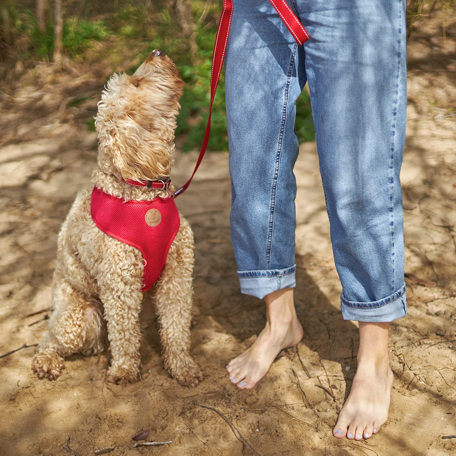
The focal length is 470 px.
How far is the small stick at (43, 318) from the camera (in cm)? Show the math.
Edges: (29, 326), (48, 315)
Actual span ≈ 13.1 cm
Span in the image = √((48 - 29)² + (326 - 315)²) = 22 px
Distance from the camera = focal length × actual span / span in the image = 470 × 13.1 / 22 = 279.9 cm
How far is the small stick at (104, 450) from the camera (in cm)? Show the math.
Edges: (94, 453), (117, 447)
Actual span ≈ 9.8 cm
Span in the image = √((117 - 94)² + (453 - 447)²) = 24 px
Distance from the camera = focal length × actual span / span in the image = 470 × 9.8 / 24 = 191.9 cm
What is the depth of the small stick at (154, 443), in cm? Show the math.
Edges: (130, 446), (173, 442)
Actual span ≈ 17.4 cm
Span in the image = √((173 - 130)² + (446 - 442)²) = 43 px
Distance from the camera = focal length × actual span / span in the image = 470 × 17.4 / 43 = 190.2 cm
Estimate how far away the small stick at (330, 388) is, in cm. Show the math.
Edges: (319, 359), (338, 412)
Actual span ≈ 25.3 cm
Span in the image = √((338 - 319)² + (412 - 359)²) = 56 px
Distance from the camera = focal length × actual span / span in the image = 470 × 25.3 / 56 = 212.3 cm
